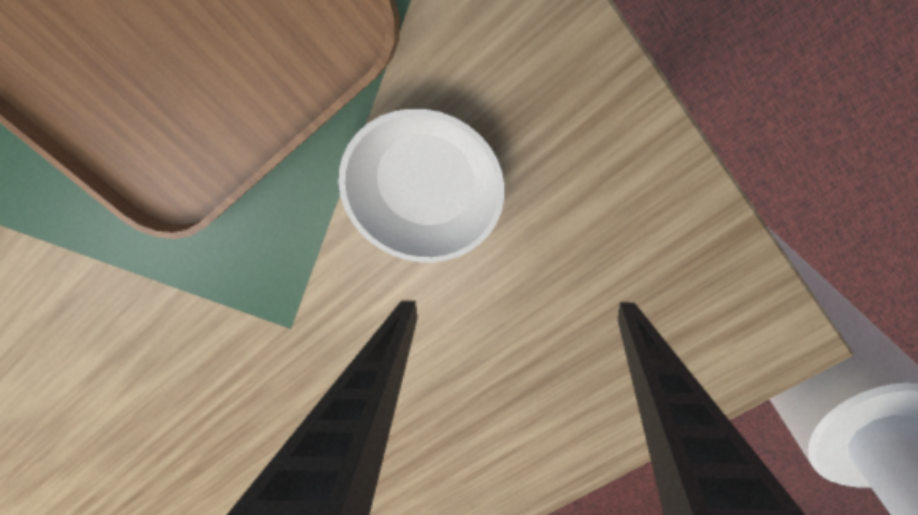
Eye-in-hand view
Taken left-right from the claw, pixel (x=598, y=11) is located 3 centimetres right.
Between the bowl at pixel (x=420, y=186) and the tray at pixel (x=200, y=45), the end-of-arm tool is nearest to the bowl.
Relative to the end effector, pixel (x=449, y=203) falls on the left.
In the gripper's forward direction, the gap from the tips to pixel (x=449, y=203) measures 11 centimetres.
Pixel (x=309, y=385) is positioned to the gripper's left.
